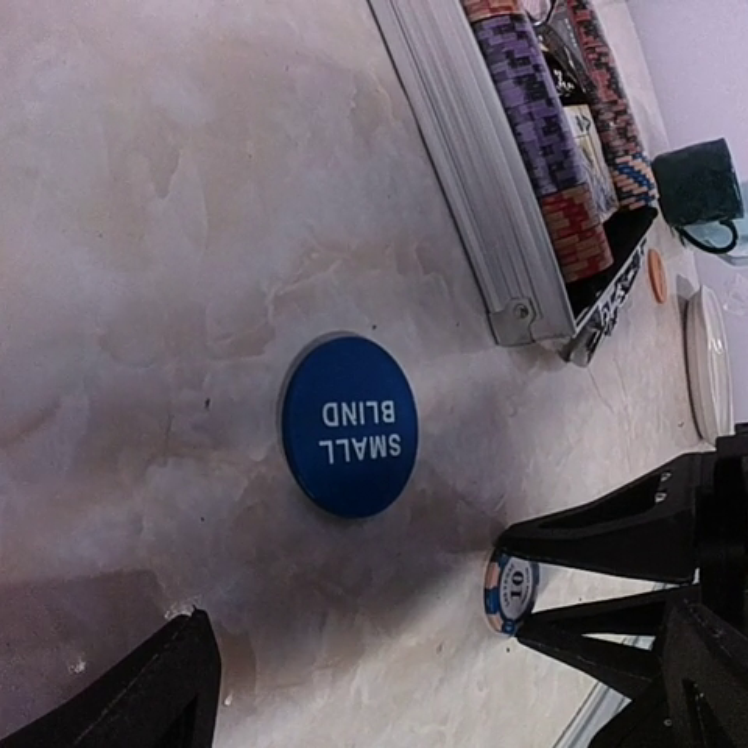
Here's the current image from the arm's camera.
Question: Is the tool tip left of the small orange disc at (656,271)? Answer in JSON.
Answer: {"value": true}

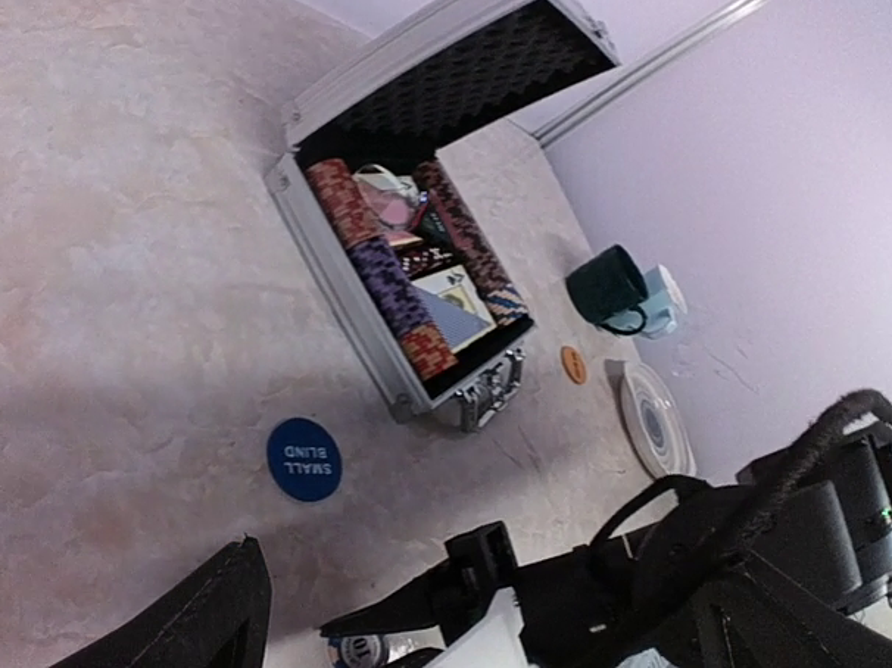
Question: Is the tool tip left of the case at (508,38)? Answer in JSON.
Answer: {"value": true}

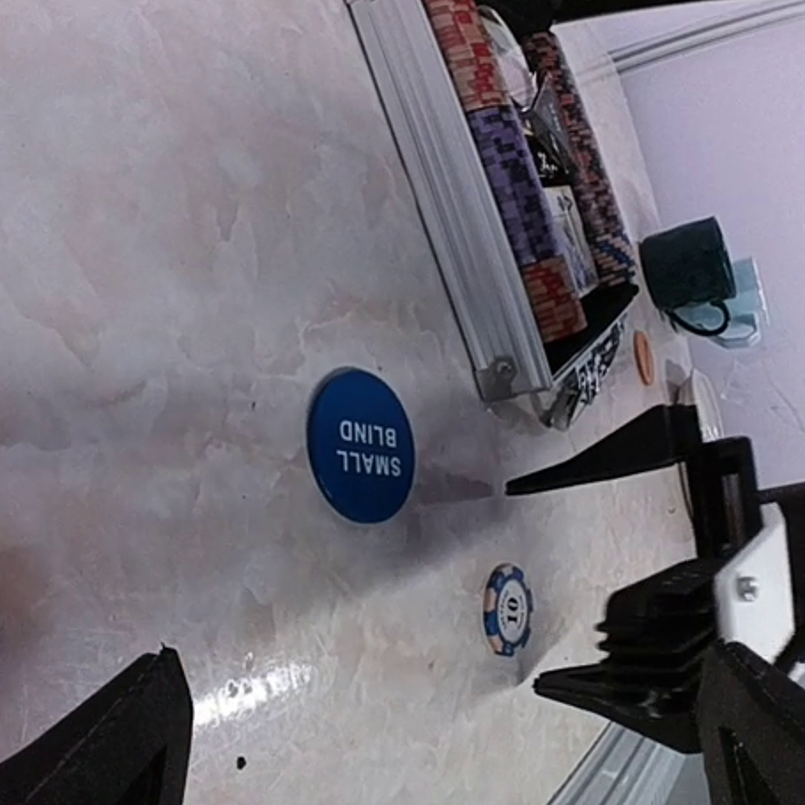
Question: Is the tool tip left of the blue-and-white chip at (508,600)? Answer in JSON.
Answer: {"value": true}

